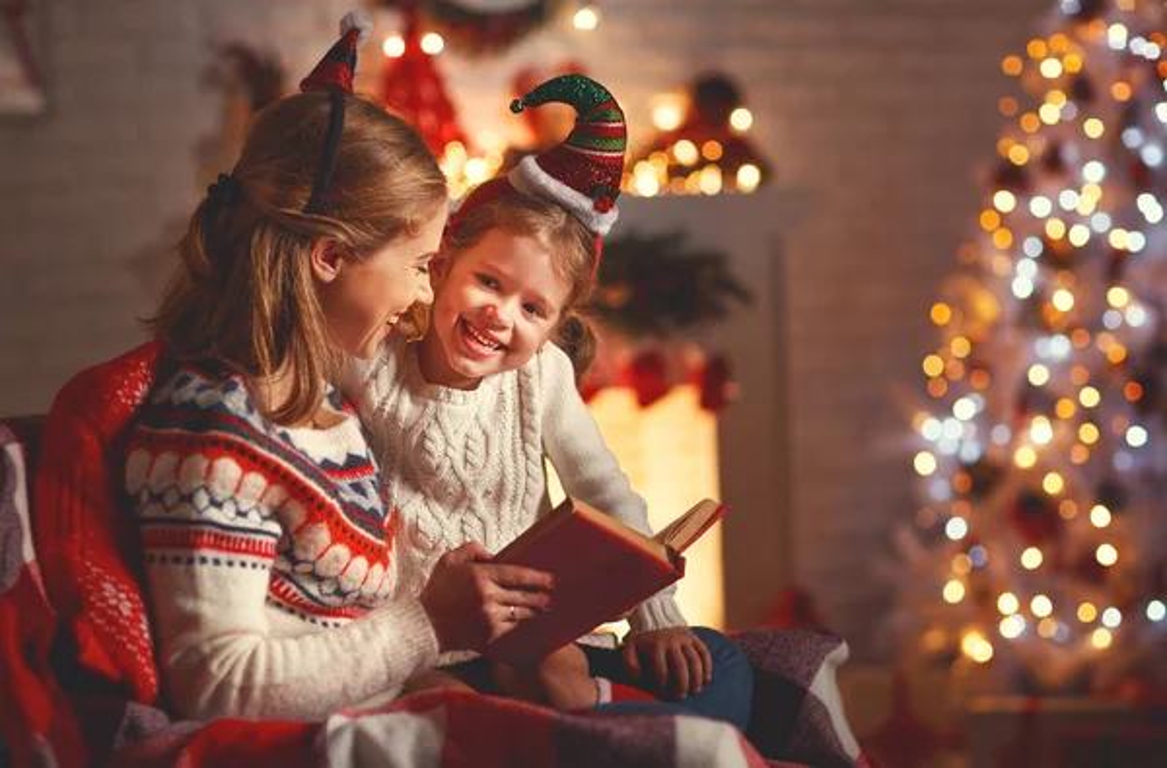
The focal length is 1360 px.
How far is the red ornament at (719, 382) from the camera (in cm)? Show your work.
Endpoints: (712, 351), (719, 413)
Real size ≈ 16.7 cm
Size in the image = √((719 − 712)² + (413 − 351)²) = 62 px
Distance = focal length × real size ÷ size in the image = 1360 × 16.7 ÷ 62 = 366.3 cm
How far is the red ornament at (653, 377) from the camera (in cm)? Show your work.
Endpoints: (649, 348), (649, 406)
Real size ≈ 15.4 cm
Size in the image = 406 − 348 = 58 px
Distance = focal length × real size ÷ size in the image = 1360 × 15.4 ÷ 58 = 361.1 cm
